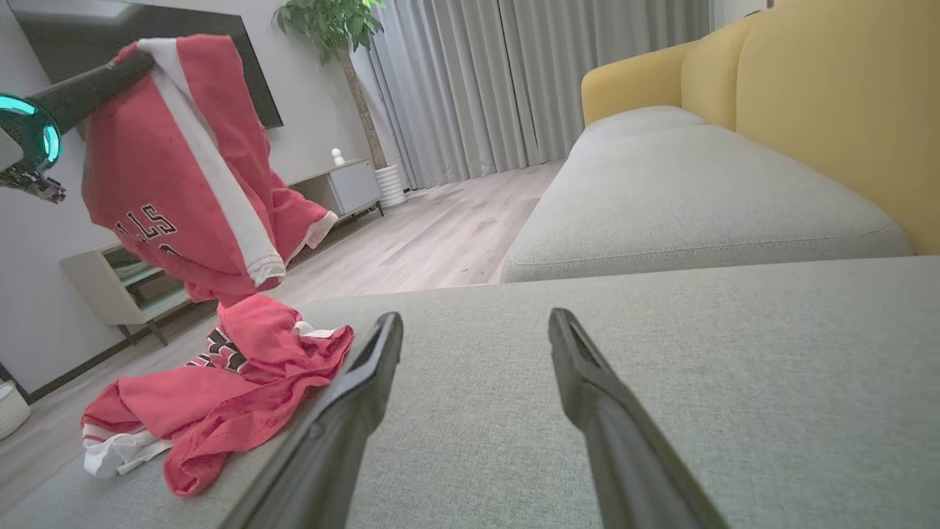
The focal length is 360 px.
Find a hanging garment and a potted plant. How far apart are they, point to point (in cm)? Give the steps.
Hanging garment: at (184, 183), depth ~ 25.2 cm
Potted plant: at (331, 22), depth ~ 282.5 cm
Offset in the image plane ~ 227.6 cm
Depth offset = 282.5 - 25.2 = 257.3 cm
Distance = sqrt(offset in the image plane**2 + depth offset**2) = sqrt(227.6**2 + 257.3**2) = 343.5 cm
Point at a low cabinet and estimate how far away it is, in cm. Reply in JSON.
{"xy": [352, 183], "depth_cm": 286.3}
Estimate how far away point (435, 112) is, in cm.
369.6
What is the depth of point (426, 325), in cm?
39.3
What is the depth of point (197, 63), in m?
0.256
